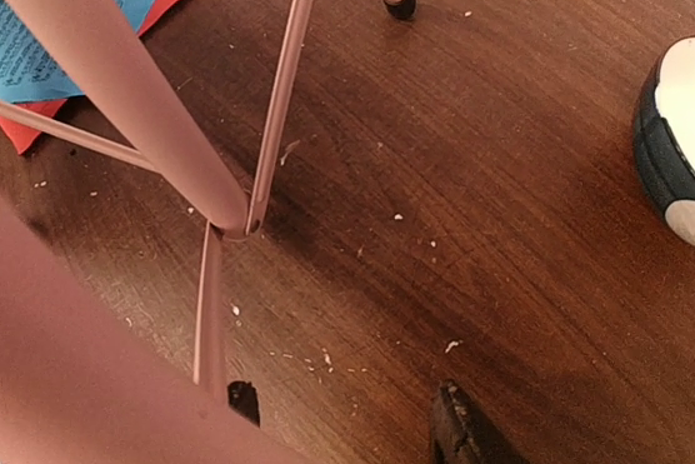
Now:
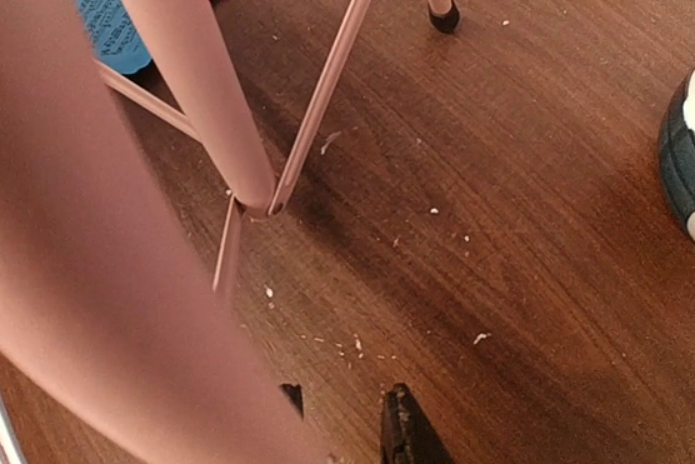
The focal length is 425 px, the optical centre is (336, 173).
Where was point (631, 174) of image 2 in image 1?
[605, 164]
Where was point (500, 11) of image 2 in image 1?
[462, 3]
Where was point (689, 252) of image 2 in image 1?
[669, 242]
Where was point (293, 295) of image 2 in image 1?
[259, 312]
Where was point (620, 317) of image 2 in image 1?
[599, 314]
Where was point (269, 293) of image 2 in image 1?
[235, 311]
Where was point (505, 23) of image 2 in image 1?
[467, 14]
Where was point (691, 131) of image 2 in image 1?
[664, 120]
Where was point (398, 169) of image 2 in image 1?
[359, 176]
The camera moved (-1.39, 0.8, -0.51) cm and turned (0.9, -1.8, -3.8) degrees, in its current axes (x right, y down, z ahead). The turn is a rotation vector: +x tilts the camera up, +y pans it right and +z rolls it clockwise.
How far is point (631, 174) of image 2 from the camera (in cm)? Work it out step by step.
Match in image 1: (605, 164)
Lens distortion: too large to triangulate
Depth by eye ≈ 20.2 cm
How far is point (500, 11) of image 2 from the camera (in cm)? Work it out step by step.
Match in image 1: (462, 3)
Lens distortion: too large to triangulate
Depth by eye ≈ 27.1 cm
